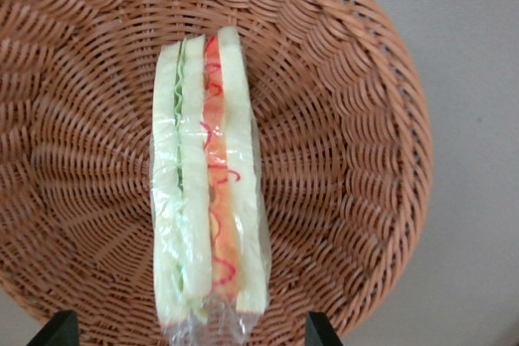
Pointing the fingers straight at the basket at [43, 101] calls for a shift of 109 millimetres to the left and 97 millimetres up.
To be level with the basket, the gripper must still advance 113 millimetres.
